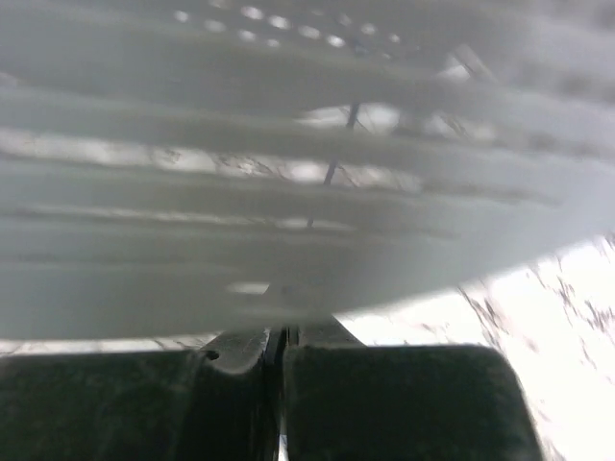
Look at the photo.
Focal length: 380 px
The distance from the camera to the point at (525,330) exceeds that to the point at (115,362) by 12 inches.
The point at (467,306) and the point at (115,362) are 13 inches apart.
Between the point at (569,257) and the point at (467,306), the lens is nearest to the point at (467,306).
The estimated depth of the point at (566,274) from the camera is 15 inches.
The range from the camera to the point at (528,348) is 13 inches.
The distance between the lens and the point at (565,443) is 12 inches.
